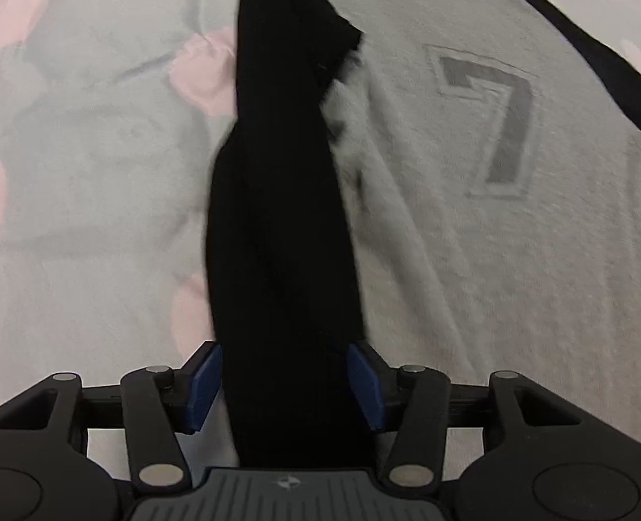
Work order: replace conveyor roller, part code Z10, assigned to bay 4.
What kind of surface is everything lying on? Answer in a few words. Pale fabric with pink spots
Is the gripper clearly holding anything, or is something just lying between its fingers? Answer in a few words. No clear grip; black sleeve between fingers
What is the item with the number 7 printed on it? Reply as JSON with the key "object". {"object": "long-sleeved shirt"}
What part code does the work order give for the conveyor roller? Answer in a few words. Z10
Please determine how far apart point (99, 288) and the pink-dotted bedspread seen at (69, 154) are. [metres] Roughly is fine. Approx. 0.08 metres
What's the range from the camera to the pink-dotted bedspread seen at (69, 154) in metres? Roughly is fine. Approx. 0.19 metres
